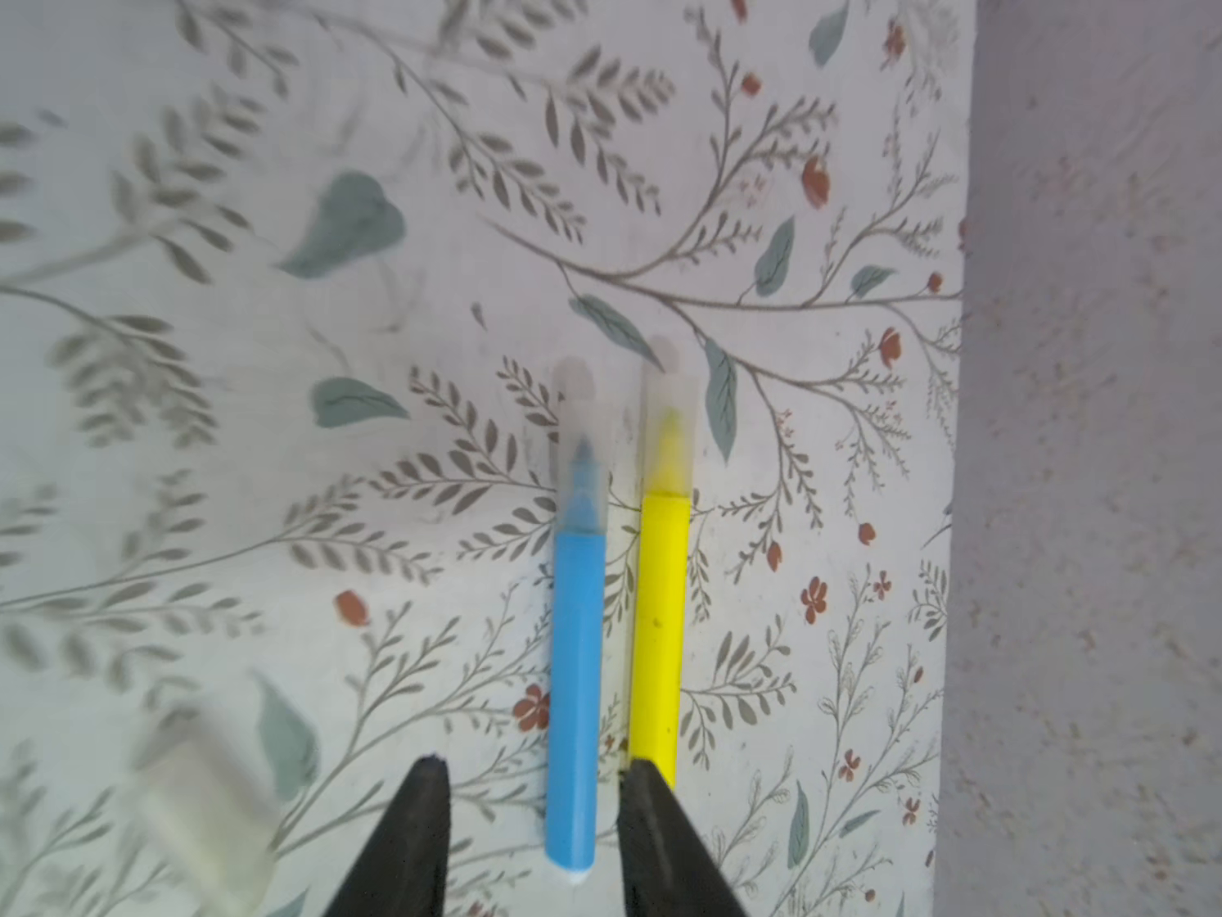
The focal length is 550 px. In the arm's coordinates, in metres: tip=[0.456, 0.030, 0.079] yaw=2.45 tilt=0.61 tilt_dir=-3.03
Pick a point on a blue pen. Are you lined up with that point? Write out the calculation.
Blue pen: pixel (581, 489)
Spot straight below the gripper: (430, 667)
Error right in the picture ≈ 0.046 m
Error up in the picture ≈ 0.045 m
Picture right, in the arm's axes = (cos(yaw), sin(yaw)) = (cos(2.45), sin(2.45)) = (-0.770, 0.638)
Picture up, in the arm's axes = (-sin(yaw), cos(yaw)) = (-0.638, -0.770)
Move = error right × picture right + error up × picture up = 0.046 × (-0.770, 0.638) + 0.045 × (-0.638, -0.770) = (-0.064, -0.005) m
Goal = tip + move = (0.456, 0.030) + (-0.064, -0.005) = (0.392, 0.025) m
Length of the move = √((-0.064)² + (-0.005)²) = 0.064 m
Lined up (within 0.02 m)? 0.064 ≥ 0.02, so no
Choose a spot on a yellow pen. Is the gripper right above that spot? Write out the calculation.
Yellow pen: pixel (669, 390)
Spot straight below the gripper: (430, 667)
Error right in the picture ≈ 0.079 m
Error up in the picture ≈ 0.073 m
Picture right, in the arm's axes = (cos(yaw), sin(yaw)) = (cos(2.45), sin(2.45)) = (-0.770, 0.638)
Picture up, in the arm's axes = (-sin(yaw), cos(yaw)) = (-0.638, -0.770)
Move = error right × picture right + error up × picture up = 0.079 × (-0.770, 0.638) + 0.073 × (-0.638, -0.770) = (-0.107, -0.006) m
Goal = tip + move = (0.456, 0.030) + (-0.107, -0.006) = (0.349, 0.024) m
Length of the move = √((-0.107)² + (-0.006)²) = 0.107 m
Lined up (within 0.02 m)? 0.107 ≥ 0.02, so no
